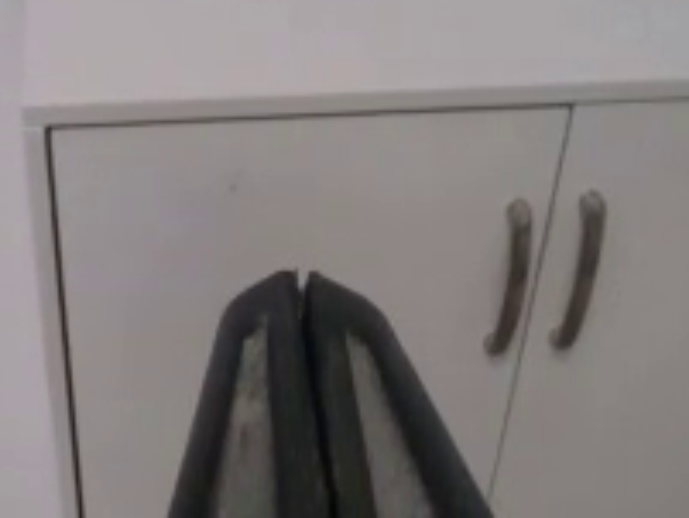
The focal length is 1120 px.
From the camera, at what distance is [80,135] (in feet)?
1.857

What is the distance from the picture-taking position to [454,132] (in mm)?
626

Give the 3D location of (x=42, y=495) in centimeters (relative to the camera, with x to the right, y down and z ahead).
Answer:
(-31.2, 24.3, 111.7)

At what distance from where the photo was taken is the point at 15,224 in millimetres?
919

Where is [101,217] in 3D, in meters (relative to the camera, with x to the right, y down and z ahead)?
(-0.131, -0.022, 0.594)

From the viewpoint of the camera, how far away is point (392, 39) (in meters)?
0.657

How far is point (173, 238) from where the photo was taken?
0.613 m

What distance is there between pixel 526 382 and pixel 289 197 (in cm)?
22.2

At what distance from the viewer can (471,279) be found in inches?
26.89

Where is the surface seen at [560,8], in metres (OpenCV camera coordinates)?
(0.128, -0.151, 0.720)

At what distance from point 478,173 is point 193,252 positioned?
0.537 feet

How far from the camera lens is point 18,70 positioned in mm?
852

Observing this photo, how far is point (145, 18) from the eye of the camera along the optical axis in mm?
659

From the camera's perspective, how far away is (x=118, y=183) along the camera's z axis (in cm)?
58.5
